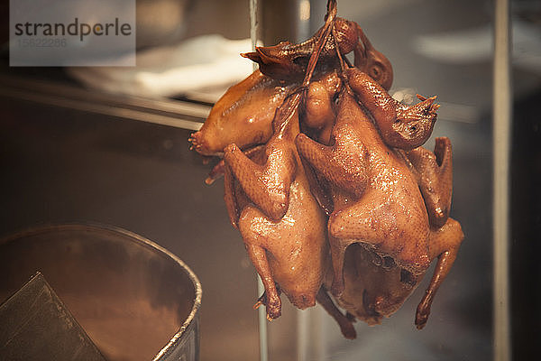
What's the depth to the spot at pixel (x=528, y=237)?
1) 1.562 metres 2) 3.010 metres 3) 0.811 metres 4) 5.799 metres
1
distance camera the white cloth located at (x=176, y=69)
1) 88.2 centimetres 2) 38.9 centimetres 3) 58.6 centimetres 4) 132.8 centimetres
4
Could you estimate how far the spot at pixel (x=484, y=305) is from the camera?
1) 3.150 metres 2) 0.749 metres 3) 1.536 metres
3
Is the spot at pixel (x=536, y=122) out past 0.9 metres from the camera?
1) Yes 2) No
1
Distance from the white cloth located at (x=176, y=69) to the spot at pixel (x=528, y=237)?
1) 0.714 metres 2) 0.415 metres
1
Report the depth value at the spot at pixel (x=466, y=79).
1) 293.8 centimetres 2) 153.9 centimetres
2
